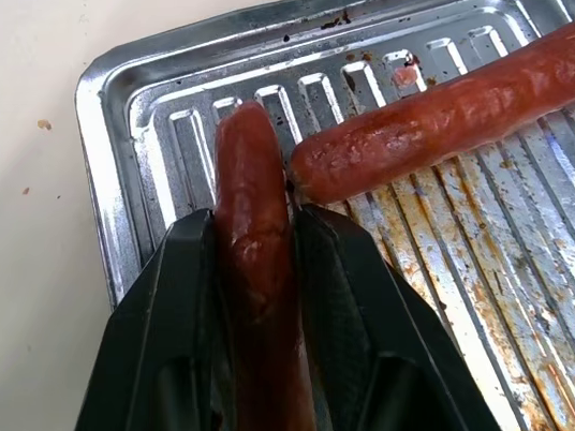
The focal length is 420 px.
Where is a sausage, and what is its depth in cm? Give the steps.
Position in the image: (378, 147)
Endpoints: (434, 87), (462, 152)
Apparent size = √((462 - 434)² + (152 - 87)²) = 71 px
True size ≈ 1.7 cm
Distance = focal length × true size / apparent size = 420 × 1.7 / 71 = 10.1 cm
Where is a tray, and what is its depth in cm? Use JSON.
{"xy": [483, 231], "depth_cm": 10.5}
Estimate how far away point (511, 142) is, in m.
0.111
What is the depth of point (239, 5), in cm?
13.0
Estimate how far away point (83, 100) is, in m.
0.111
